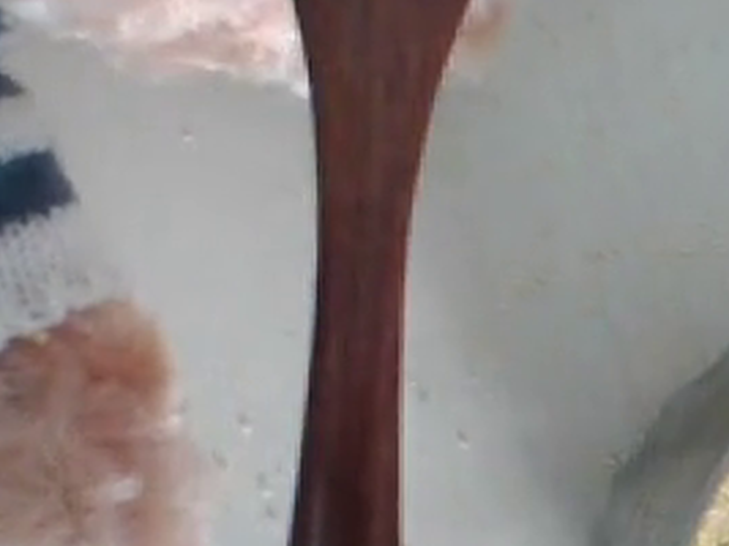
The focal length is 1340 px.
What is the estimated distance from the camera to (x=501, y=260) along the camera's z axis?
0.851 ft

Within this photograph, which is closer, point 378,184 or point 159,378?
point 378,184

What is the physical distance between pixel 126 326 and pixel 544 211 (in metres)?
0.118

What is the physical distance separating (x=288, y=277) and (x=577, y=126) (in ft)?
0.210

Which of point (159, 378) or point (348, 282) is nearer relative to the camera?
point (348, 282)

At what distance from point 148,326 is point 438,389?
0.325 ft

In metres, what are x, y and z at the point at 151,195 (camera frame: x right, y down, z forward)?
(-0.038, -0.014, 0.240)

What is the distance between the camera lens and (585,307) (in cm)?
26.5

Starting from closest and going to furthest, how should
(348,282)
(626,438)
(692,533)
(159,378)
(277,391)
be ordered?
(348,282), (159,378), (692,533), (277,391), (626,438)

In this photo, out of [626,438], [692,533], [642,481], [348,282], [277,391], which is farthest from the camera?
[626,438]

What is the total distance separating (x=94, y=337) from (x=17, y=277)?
12mm

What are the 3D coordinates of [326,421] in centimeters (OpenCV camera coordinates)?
(-0.3, 1.2, 11.0)

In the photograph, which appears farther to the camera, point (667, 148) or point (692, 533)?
point (667, 148)

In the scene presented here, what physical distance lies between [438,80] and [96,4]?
49 mm

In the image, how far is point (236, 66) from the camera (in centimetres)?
18.9

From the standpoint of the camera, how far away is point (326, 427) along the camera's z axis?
0.109 m

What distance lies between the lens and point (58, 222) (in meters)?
0.167

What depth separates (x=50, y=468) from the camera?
0.146 m

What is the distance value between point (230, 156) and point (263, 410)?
1.85 inches

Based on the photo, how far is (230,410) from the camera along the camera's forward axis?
246 millimetres

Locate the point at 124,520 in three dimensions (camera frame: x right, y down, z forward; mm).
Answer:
(-26, 27, 145)

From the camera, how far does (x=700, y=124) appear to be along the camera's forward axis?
0.885 feet

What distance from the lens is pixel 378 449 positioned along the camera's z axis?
0.109 m
